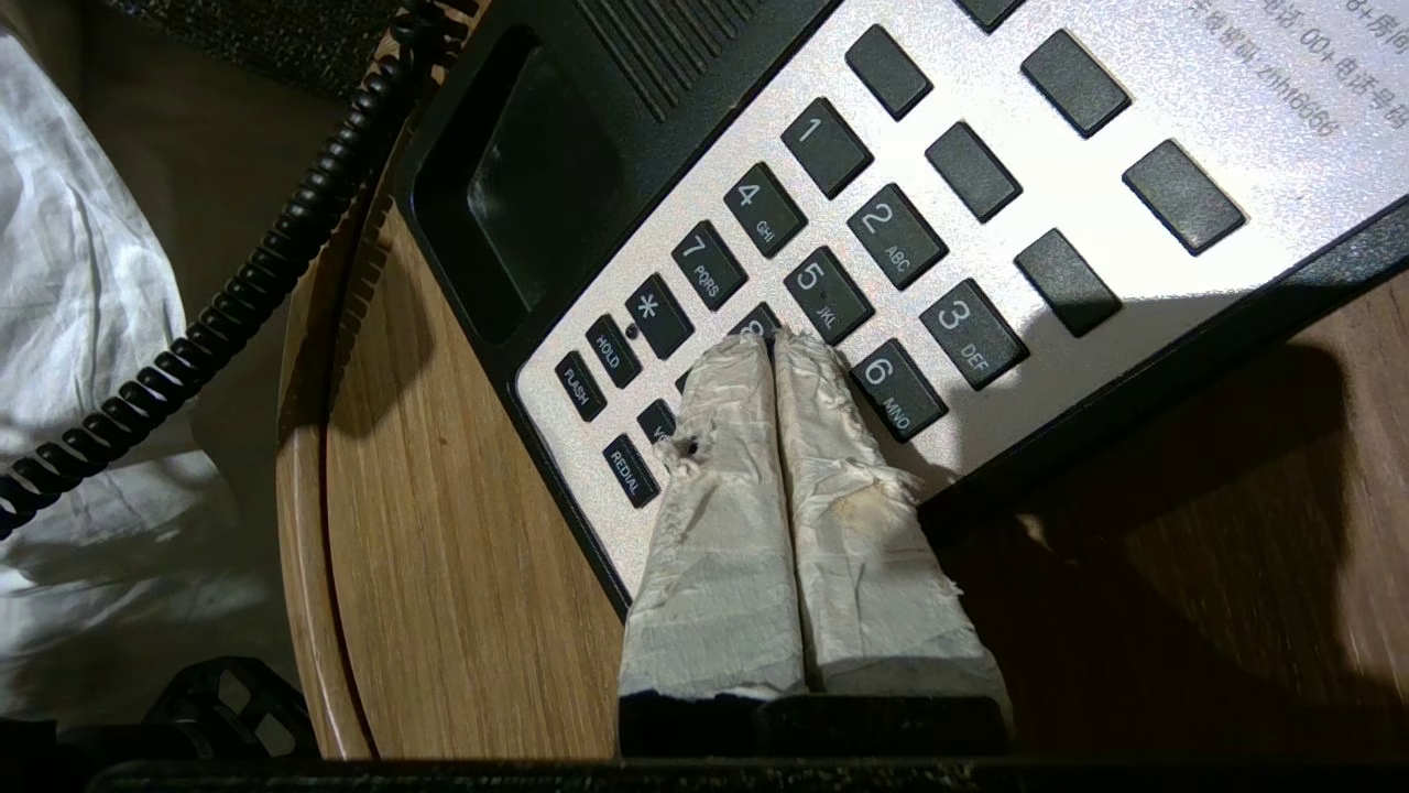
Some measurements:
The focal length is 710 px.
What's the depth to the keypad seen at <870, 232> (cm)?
Approx. 11.6 centimeters
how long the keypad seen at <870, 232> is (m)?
Approx. 0.015 meters
